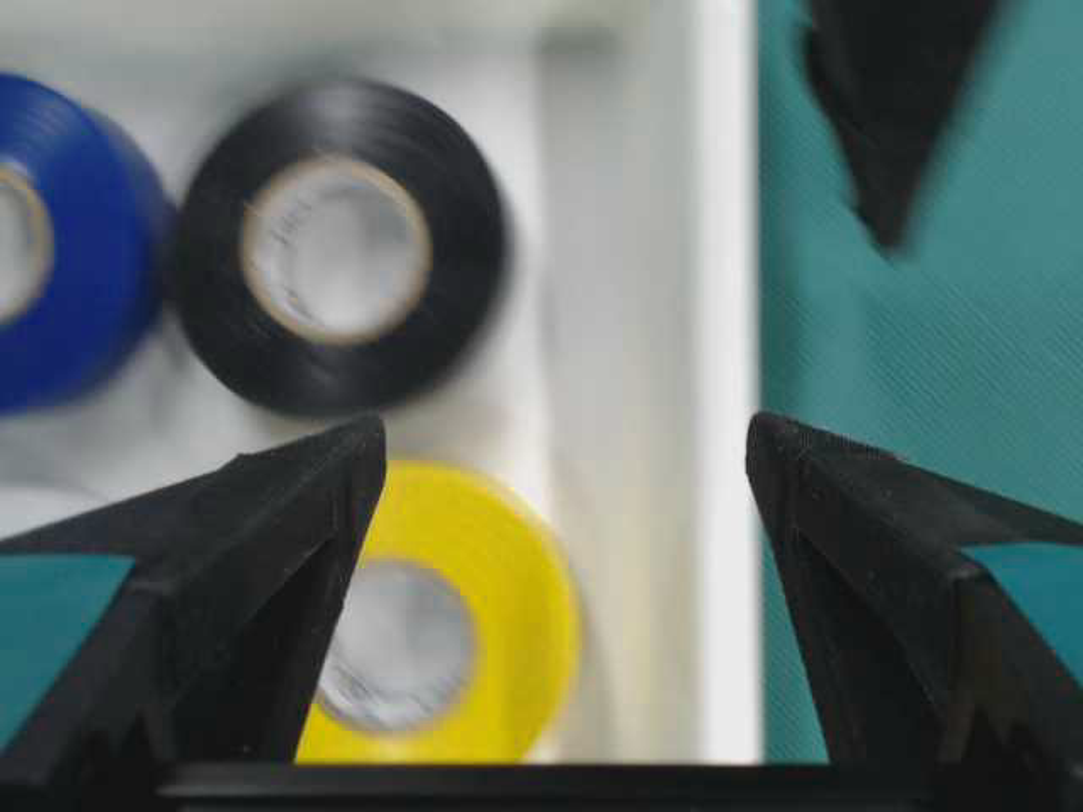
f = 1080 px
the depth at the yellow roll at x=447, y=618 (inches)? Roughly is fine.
9 in.
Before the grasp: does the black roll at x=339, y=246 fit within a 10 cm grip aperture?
Yep.
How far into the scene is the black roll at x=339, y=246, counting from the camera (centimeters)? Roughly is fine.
23 cm.
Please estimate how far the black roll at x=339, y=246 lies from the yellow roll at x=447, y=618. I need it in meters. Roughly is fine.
0.08 m.
